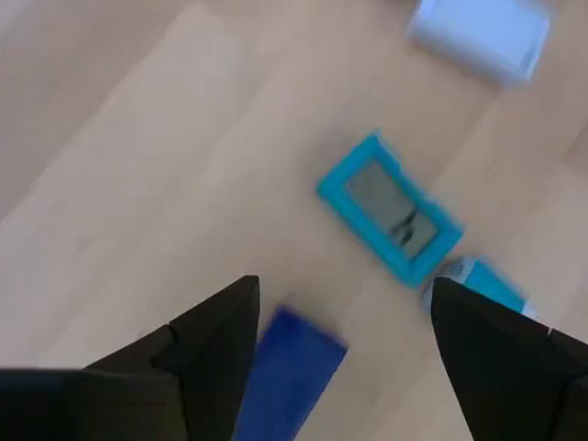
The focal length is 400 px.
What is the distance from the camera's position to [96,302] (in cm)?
17.0

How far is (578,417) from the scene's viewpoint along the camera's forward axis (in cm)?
5.4

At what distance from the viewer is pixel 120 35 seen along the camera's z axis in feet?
0.57

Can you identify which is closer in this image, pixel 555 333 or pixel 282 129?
pixel 555 333

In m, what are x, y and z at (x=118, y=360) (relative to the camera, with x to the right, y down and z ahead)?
(-0.027, 0.022, 0.062)

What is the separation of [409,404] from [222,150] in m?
0.15

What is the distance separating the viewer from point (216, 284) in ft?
0.58

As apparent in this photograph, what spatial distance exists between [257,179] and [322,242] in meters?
0.04

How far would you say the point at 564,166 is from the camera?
0.20m

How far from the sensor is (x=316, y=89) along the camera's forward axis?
0.18 m

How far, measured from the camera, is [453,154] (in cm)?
19.2

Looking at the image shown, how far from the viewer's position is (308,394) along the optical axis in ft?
0.54

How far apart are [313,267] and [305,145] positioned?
0.06 metres

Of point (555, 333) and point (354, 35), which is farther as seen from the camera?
point (354, 35)

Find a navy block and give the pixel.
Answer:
(292, 366)

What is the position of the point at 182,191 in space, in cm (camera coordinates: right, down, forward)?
(-4.9, -1.3, 17.6)

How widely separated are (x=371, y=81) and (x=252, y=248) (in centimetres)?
9.6

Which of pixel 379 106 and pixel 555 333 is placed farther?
pixel 379 106
